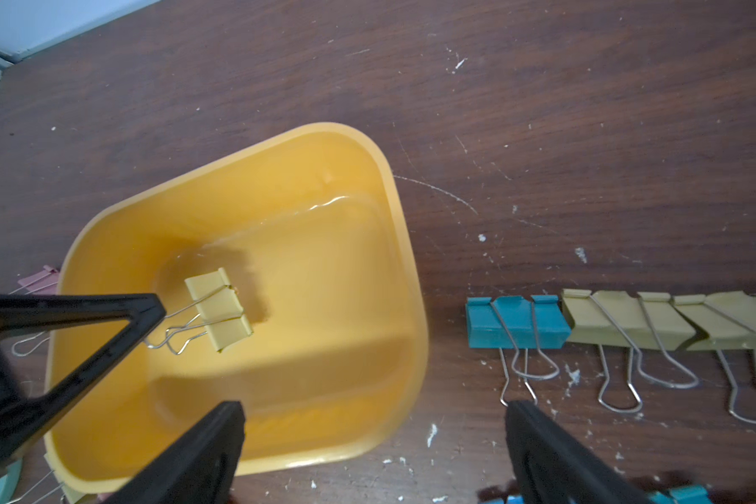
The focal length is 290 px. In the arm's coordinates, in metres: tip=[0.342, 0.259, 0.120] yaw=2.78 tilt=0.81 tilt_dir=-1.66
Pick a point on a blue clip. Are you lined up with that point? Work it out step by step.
Blue clip: at (515, 321)
Spot straight below the gripper: (403, 386)
Offset right in the picture: about 0.068 m
Offset up in the picture: about 0.037 m
Picture right, in the arm's axes = (cos(yaw), sin(yaw)) = (cos(2.78), sin(2.78)) = (-0.935, 0.354)
Picture up, in the arm's axes = (-sin(yaw), cos(yaw)) = (-0.354, -0.935)
Move = offset right * picture right + offset up * picture up = 0.068 * (-0.935, 0.354) + 0.037 * (-0.354, -0.935) = (-0.077, -0.011) m
New position = tip + move = (0.342, 0.259) + (-0.077, -0.011) = (0.265, 0.248) m
Length of the move = sqrt((-0.077)^2 + (-0.011)^2) = 0.078 m
Lined up (within 0.02 m)? 0.078 >= 0.02, so no
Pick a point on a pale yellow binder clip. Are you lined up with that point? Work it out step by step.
Pale yellow binder clip: at (220, 307)
Spot straight below the gripper: (403, 386)
Offset right in the picture: about -0.135 m
Offset up in the picture: about 0.048 m
Picture right, in the arm's axes = (cos(yaw), sin(yaw)) = (cos(2.78), sin(2.78)) = (-0.935, 0.354)
Picture up, in the arm's axes = (-sin(yaw), cos(yaw)) = (-0.354, -0.935)
Move = offset right * picture right + offset up * picture up = -0.135 * (-0.935, 0.354) + 0.048 * (-0.354, -0.935) = (0.109, -0.093) m
New position = tip + move = (0.342, 0.259) + (0.109, -0.093) = (0.451, 0.166) m
Length of the move = sqrt(0.109^2 + (-0.093)^2) = 0.143 m
Lined up (within 0.02 m)? 0.143 >= 0.02, so no
